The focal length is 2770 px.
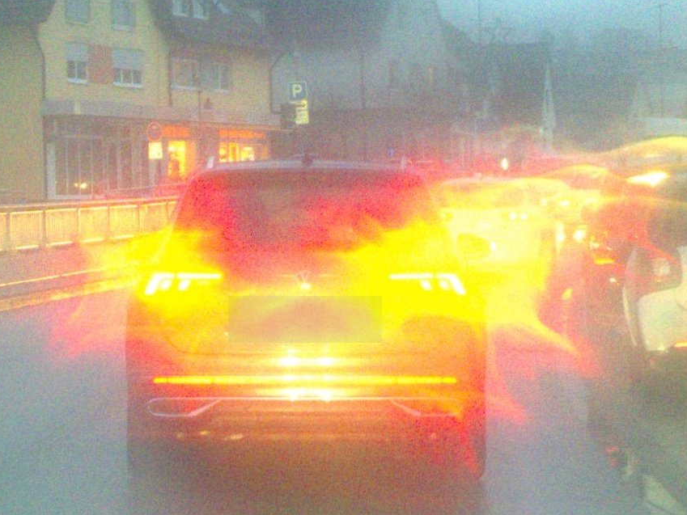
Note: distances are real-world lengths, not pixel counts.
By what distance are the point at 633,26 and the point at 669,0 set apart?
2.67 feet

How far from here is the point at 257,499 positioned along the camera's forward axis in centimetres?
1292

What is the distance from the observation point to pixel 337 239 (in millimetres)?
12981

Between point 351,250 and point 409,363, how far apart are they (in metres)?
0.59

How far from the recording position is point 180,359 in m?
13.0

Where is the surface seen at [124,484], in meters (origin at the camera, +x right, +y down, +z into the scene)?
(-1.03, 1.06, 13.00)

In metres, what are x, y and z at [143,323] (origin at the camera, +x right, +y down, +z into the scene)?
(-0.94, 0.31, 12.97)

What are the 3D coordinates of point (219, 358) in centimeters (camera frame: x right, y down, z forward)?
(-58, 47, 1293)

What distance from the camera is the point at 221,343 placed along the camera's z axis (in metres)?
13.0

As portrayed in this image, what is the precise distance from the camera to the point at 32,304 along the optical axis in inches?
514

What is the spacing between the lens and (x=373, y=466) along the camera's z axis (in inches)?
508

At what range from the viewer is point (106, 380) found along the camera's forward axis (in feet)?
42.3

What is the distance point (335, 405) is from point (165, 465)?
0.84 metres

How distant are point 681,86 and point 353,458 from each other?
123 ft

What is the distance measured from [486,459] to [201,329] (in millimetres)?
1466

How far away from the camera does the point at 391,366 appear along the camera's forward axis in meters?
12.9

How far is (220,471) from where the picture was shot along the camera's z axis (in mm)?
12880

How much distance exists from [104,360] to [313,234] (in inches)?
44.8
